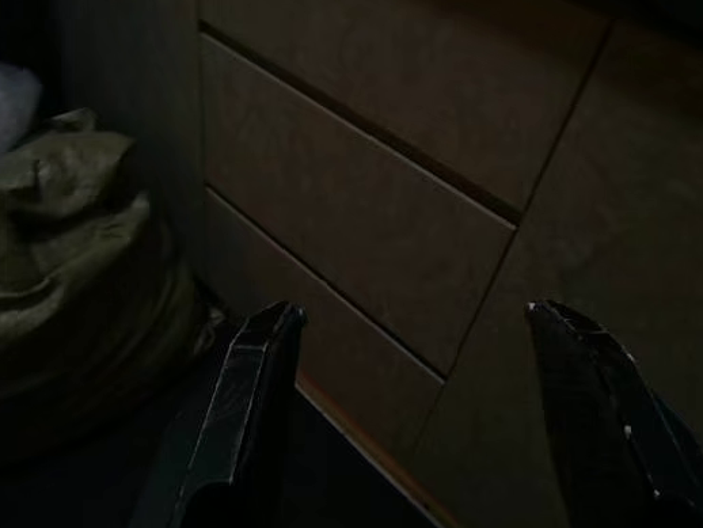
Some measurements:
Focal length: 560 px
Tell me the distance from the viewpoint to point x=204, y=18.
about 26.2 in
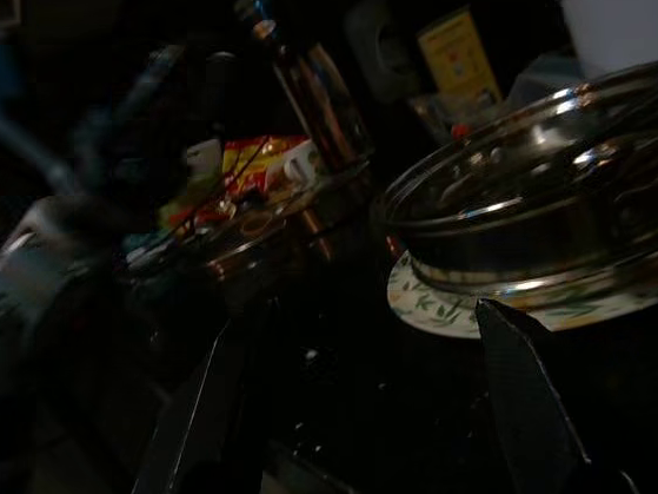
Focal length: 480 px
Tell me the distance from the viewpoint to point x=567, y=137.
about 10.2 in
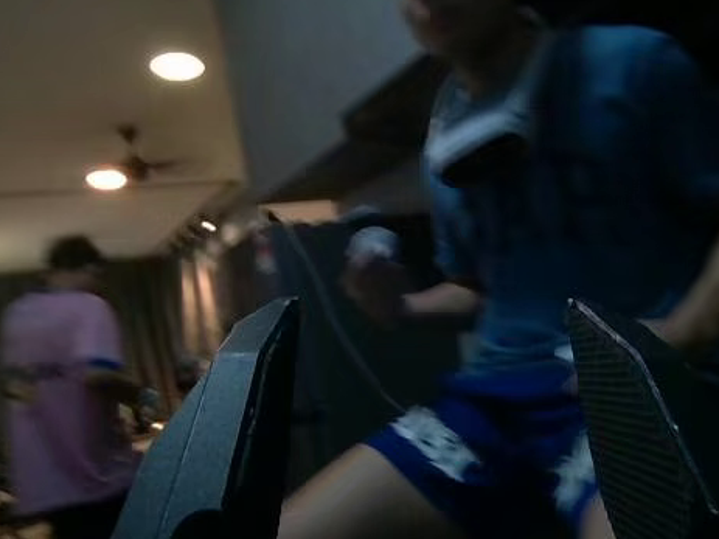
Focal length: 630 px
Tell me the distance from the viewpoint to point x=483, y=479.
about 29.8 in
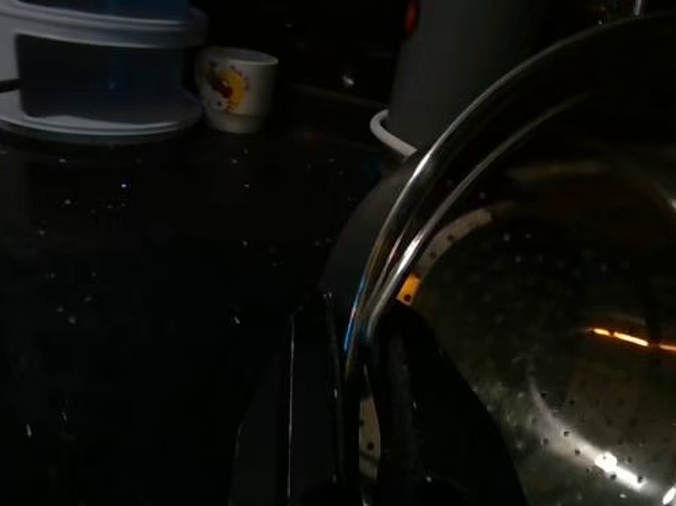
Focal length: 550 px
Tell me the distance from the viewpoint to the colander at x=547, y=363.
about 6.6 in
